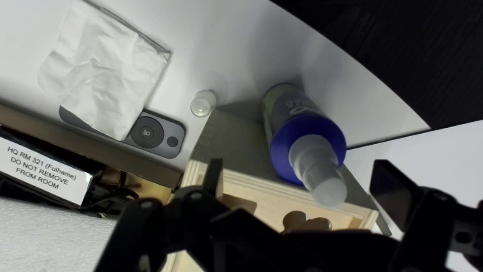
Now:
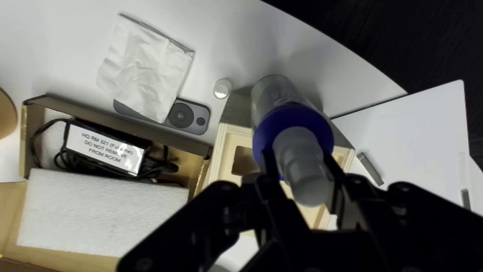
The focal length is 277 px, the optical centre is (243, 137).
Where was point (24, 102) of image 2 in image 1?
out of view
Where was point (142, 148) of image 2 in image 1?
[89, 172]
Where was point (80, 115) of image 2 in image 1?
[9, 123]
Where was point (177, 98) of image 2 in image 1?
[144, 110]
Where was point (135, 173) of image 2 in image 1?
[77, 205]
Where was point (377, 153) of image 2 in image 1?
hidden
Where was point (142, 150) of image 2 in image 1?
[90, 175]
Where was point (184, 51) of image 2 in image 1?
[158, 51]
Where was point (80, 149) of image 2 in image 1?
[4, 167]
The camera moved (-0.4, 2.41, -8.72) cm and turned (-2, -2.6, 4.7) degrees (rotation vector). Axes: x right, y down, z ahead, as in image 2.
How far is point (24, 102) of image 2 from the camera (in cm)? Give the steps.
Match in image 1: out of view, so can't triangulate
Depth ~ 37.0 cm
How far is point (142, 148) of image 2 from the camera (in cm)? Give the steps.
Match in image 1: (89, 172)
Lens distortion: small
Corrected for the turn = (89, 172) rotated by (2, 2.6, -4.7) degrees = (109, 173)
Shift in x = 109 - 142 = -33 px
Pixels from centre = 109 - 243 = -134 px
Depth = (focal length * move right - pixels from centre * move ahead) / shift = (277 * (-0.4) - (-134) * (-8.72)) / (-33) = (-110.8 - 1168.48) / (-33) = -1279.28 / (-33) = 38.8 cm
